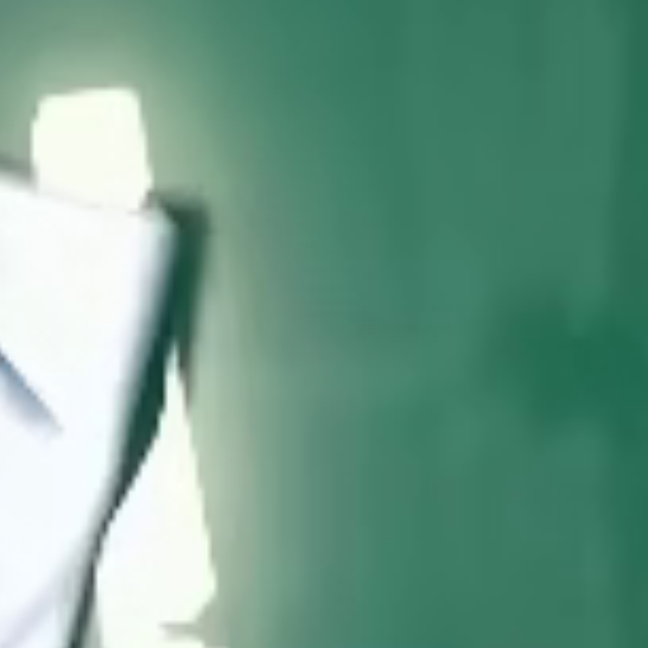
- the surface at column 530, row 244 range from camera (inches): 13.7
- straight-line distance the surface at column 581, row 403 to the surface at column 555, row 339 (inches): 0.6
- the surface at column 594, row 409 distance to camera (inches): 13.7
